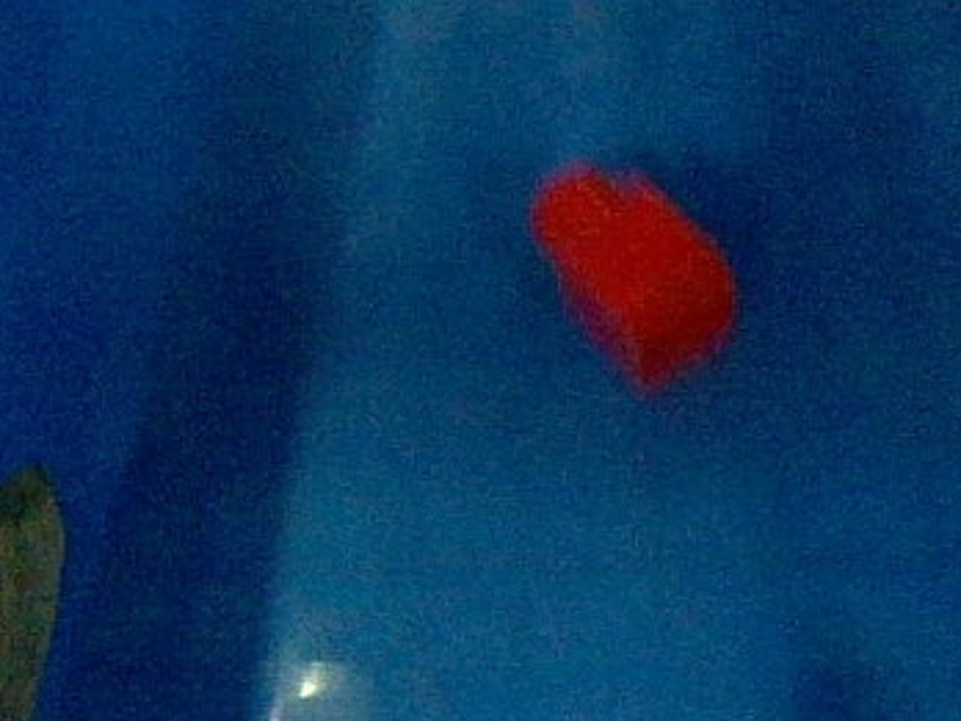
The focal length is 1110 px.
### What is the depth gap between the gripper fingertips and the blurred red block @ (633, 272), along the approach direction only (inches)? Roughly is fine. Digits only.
7

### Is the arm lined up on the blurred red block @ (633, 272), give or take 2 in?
no

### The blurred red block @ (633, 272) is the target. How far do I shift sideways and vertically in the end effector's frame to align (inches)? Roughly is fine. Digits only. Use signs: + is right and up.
[2, -3]

